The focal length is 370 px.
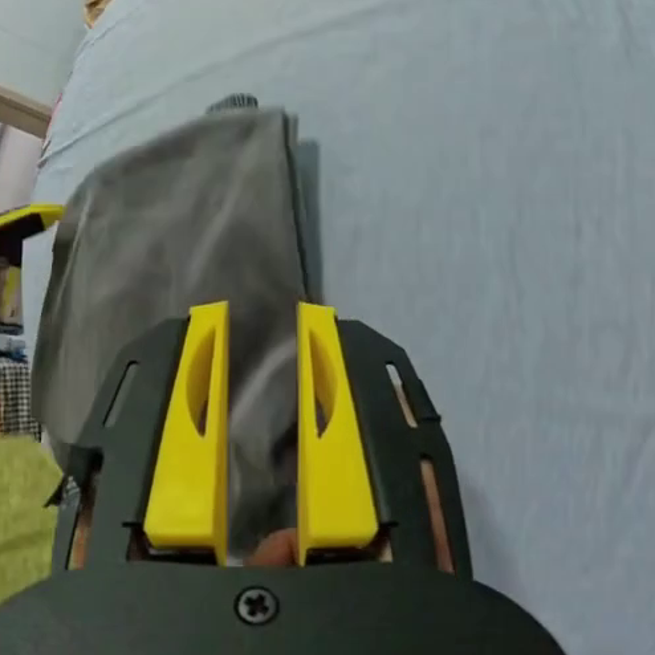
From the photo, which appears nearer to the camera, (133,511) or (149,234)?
(133,511)

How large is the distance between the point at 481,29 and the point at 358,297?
190mm

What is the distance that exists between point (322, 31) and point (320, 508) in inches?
12.15

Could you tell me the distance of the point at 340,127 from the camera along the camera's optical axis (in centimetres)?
21.9

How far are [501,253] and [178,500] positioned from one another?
175 mm

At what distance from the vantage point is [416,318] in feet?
0.622

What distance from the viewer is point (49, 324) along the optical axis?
0.982 feet

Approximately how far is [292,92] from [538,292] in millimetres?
211

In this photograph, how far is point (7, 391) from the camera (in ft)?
2.841

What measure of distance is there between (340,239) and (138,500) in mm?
180

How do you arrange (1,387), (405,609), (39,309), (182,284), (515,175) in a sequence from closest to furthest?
(405,609) → (515,175) → (182,284) → (39,309) → (1,387)

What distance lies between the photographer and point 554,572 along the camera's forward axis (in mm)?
143

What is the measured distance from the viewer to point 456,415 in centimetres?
17.6

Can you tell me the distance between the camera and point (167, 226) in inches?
9.32

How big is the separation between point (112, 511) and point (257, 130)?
0.716ft

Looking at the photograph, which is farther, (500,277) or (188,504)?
(500,277)

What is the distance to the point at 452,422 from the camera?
17.7cm

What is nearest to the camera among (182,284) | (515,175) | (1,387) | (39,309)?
(515,175)

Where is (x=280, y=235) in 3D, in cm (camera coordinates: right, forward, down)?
(-2.6, 20.3, -5.2)

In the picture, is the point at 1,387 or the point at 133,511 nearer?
the point at 133,511

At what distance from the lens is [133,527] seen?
56 mm

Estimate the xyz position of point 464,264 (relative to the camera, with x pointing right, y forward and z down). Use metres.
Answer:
(0.070, 0.182, -0.031)

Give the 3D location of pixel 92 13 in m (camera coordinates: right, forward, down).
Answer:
(-1.060, 1.156, -1.540)
